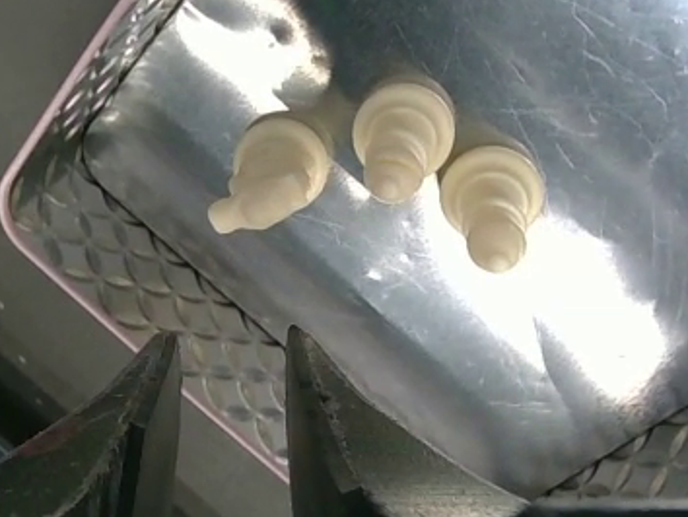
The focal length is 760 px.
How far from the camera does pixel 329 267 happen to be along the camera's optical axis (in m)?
0.213

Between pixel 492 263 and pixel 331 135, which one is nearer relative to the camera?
pixel 492 263

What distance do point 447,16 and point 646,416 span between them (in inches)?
4.77

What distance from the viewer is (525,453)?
23.0 centimetres

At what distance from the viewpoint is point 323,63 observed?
7.47 inches

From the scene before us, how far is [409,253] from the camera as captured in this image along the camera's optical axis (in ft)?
0.684

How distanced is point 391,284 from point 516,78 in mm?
63

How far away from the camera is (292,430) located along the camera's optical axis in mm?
127

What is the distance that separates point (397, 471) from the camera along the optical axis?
84 mm

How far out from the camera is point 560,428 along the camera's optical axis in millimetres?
224

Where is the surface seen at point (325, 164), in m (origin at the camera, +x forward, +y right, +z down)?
(0.196, -0.005, -0.024)

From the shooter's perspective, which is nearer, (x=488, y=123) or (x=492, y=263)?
(x=492, y=263)

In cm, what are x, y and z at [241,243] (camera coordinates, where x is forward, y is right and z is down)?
(21.3, -2.9, -0.4)

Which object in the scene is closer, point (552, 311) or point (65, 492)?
point (65, 492)

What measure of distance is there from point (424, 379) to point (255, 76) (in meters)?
0.098

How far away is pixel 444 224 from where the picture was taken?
204 mm

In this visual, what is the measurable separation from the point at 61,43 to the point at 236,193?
7.4cm

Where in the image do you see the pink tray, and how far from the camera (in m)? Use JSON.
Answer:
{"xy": [140, 121], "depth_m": 0.201}
